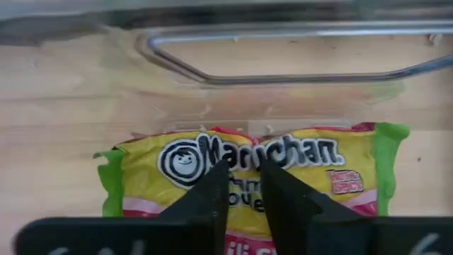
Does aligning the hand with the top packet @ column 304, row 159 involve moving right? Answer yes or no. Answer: Yes.
